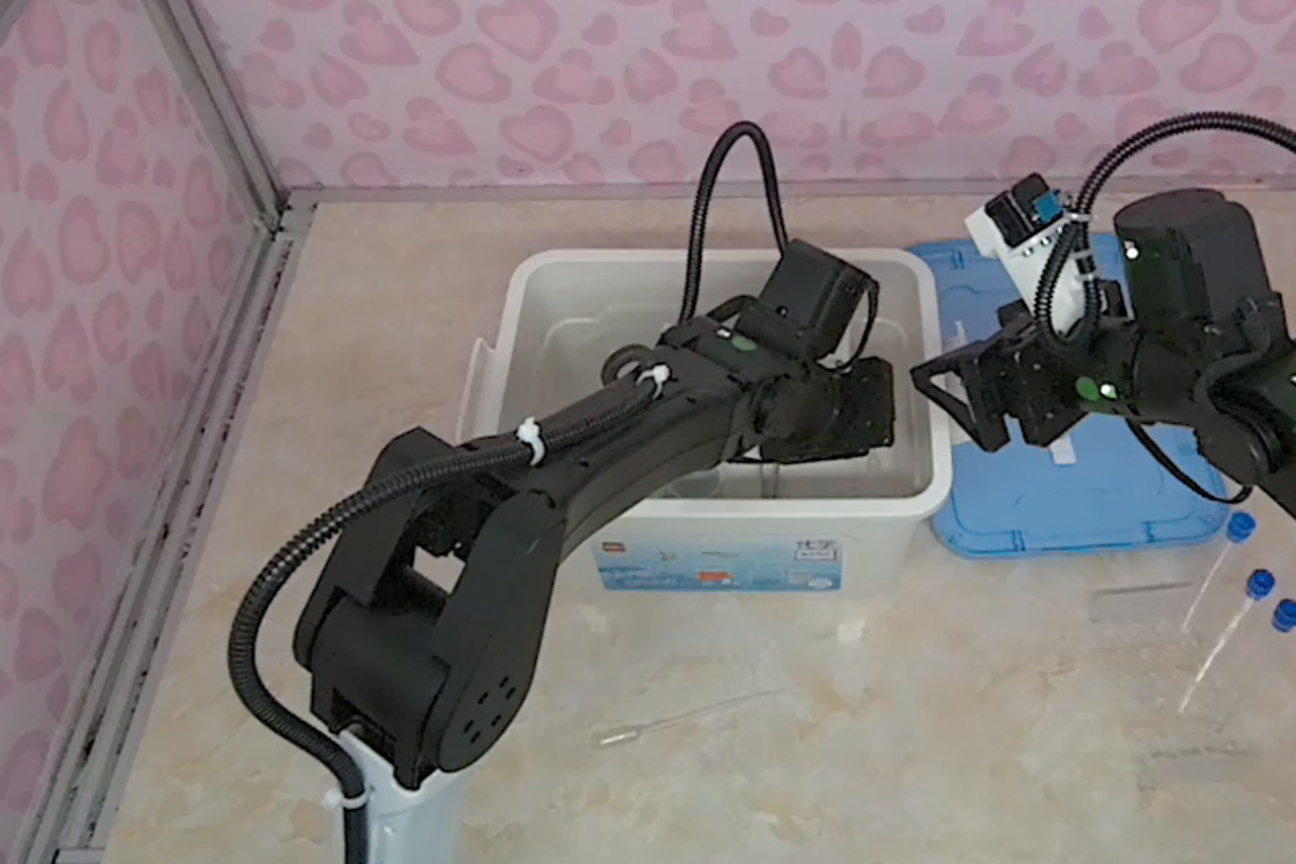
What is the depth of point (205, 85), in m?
1.132
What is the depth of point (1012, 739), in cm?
88.1
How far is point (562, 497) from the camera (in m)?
0.551
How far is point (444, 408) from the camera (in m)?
1.069
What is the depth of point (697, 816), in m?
0.848
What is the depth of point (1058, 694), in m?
0.903
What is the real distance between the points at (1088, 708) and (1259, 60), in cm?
63.1
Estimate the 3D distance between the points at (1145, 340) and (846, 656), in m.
0.390
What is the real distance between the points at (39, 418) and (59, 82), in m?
0.261
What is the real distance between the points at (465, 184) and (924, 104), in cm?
47.8
